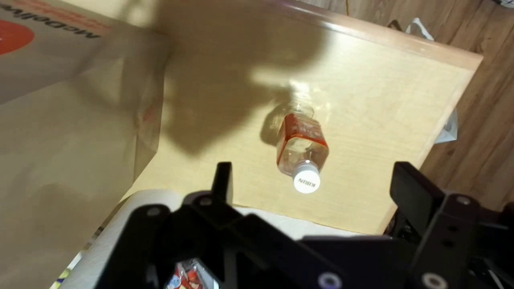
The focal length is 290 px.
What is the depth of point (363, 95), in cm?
50.2
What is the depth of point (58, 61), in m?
0.290
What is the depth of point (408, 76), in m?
0.484
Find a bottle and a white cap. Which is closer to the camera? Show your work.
Bottle: pixel (302, 147), depth: about 37.4 cm
White cap: pixel (306, 176), depth: about 33.3 cm
Comparison: 33.3 < 37.4
Answer: white cap
